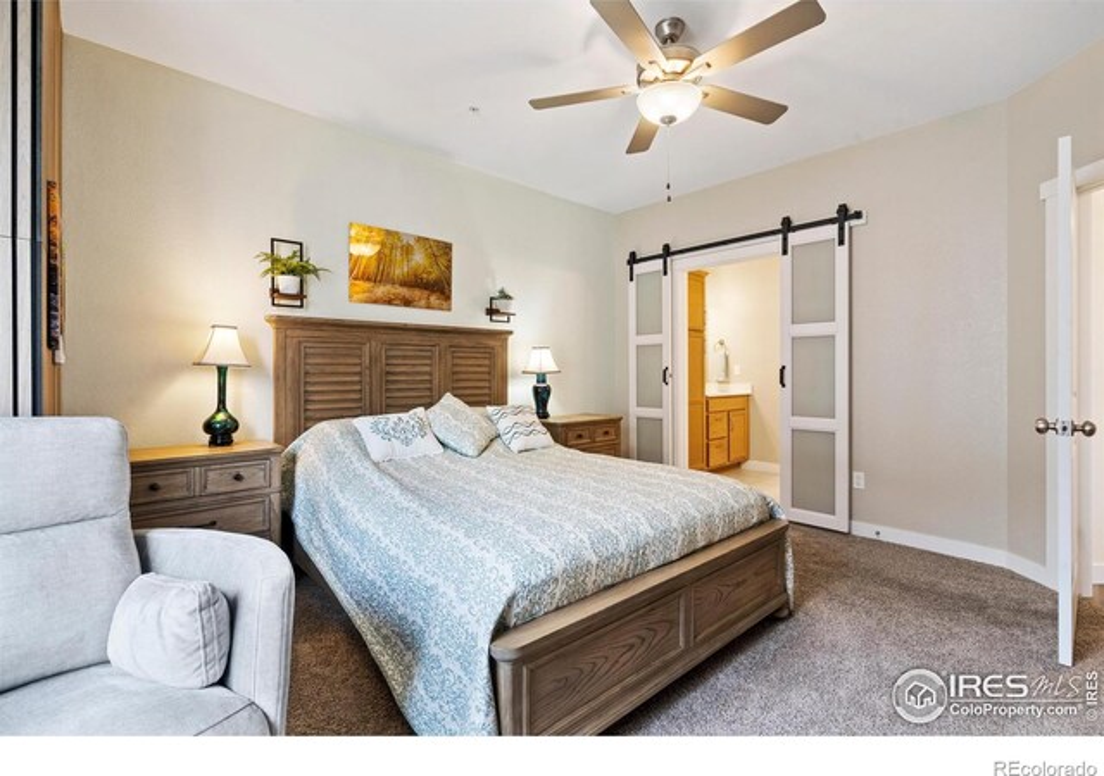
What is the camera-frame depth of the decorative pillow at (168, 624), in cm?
116.5
